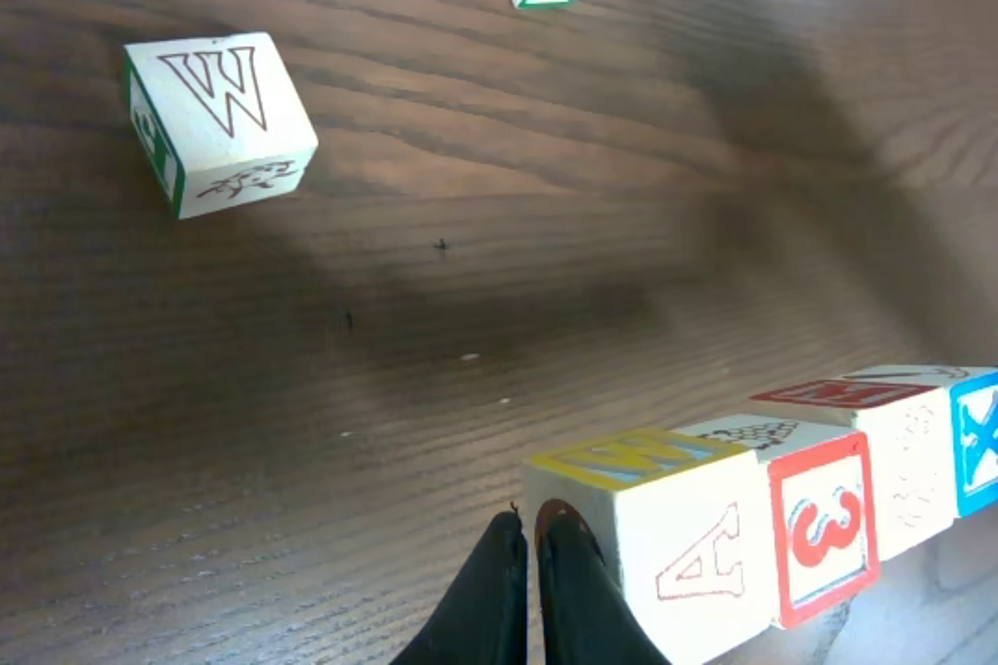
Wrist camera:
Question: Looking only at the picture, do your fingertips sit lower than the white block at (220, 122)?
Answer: Yes.

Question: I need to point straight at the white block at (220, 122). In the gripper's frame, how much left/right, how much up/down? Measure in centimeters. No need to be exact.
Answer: It's 7 centimeters to the left and 6 centimeters up in the gripper's frame.

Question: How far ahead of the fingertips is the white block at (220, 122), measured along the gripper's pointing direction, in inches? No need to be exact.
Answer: Approx. 3 inches.

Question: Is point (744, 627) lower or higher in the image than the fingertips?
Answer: In the image, point (744, 627) appears lower than the fingertips.

